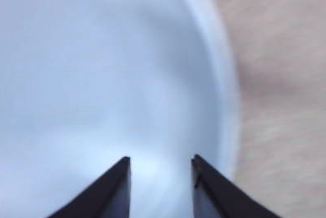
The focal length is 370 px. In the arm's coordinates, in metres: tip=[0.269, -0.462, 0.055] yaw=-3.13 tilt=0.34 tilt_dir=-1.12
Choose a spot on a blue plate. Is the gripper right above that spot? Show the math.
Blue plate: pixel (16, 58)
Where the gripper would land: (170, 151)
Gap right in the picture ≈ -0.069 m
Gap up in the picture ≈ 0.040 m
Picture right, in the arm's axes = (cos(yaw), sin(yaw)) = (cos(-3.13), sin(-3.13)) = (-1.000, -0.012)
Picture up, in the arm's axes = (-sin(yaw), cos(yaw)) = (0.012, -1.000)
Move = gap right · picture right + gap up · picture up = -0.069 · (-1.000, -0.012) + 0.040 · (0.012, -1.000) = (0.069, -0.039) m
Target = tip + move = (0.269, -0.462) + (0.069, -0.039) = (0.338, -0.501) m
Length of the move = √(0.069² + (-0.039)²) = 0.079 m
Lined up (within 0.02 m)? 0.079 ≥ 0.02, so no
